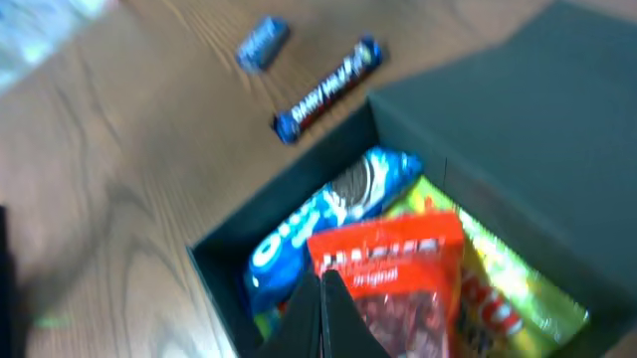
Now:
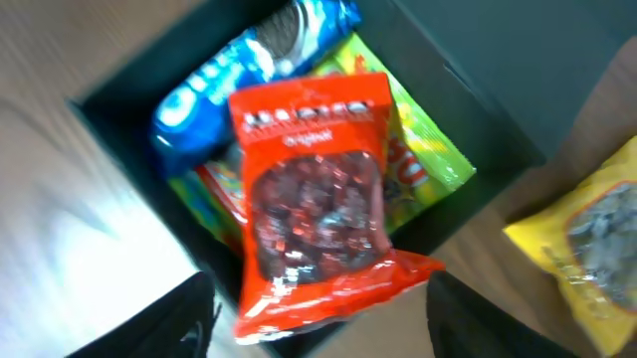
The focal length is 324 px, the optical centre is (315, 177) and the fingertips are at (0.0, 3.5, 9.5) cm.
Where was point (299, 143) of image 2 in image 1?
[366, 283]
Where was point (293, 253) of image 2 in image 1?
out of view
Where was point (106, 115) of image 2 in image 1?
[212, 258]
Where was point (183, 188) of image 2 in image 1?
[265, 324]
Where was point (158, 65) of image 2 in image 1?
[256, 215]
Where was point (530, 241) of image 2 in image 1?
out of view
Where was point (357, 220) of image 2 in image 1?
out of view
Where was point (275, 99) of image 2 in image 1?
[347, 241]
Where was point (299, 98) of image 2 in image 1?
[370, 239]
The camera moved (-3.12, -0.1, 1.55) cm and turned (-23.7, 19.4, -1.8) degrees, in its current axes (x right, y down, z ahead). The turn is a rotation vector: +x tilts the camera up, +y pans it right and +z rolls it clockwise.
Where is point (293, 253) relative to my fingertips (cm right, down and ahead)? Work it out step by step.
Same point in image 1: out of view, so can't triangulate
Depth ≈ 14.9 cm
Right of the camera = (x - centre x) * depth / focal length = (293 - 315) * 14.9 / 324 = -1.0 cm
Down from the camera = (y - centre y) * depth / focal length = (253 - 177) * 14.9 / 324 = 3.5 cm
From the fingertips = (right, down, depth) - fingertips = (-1.0, 3.5, 14.9) - (0.0, 3.5, 9.5) = (-1.0, 0.0, 5.4) cm
Between the fingers? no
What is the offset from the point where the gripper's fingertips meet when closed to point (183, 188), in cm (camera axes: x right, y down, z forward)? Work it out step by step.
Same point in image 1: (265, 324)
Lens distortion: small
With the camera's turn undone = (265, 324) rotated by (23.7, -19.4, 1.8) degrees = (149, 184)
Parallax in x = 149 - 183 = -34 px
Pixels from centre = 149 - 315 = -166 px
Depth = (focal length * move right - pixels from centre * move ahead) / parallax = (324 * (-3.12) - (-166) * 1.55) / (-34) = (-1010.88 - (-257.3)) / (-34) = -753.58 / (-34) = 22.2 cm
Right of the camera = (x - centre x) * depth / focal length = (183 - 315) * 22.2 / 324 = -9.0 cm
Down from the camera = (y - centre y) * depth / focal length = (188 - 177) * 22.2 / 324 = 0.8 cm
From the fingertips = (right, down, depth) - fingertips = (-9.0, 0.8, 22.2) - (0.0, 3.5, 9.5) = (-9.0, -2.7, 12.7) cm
Between the fingers? no
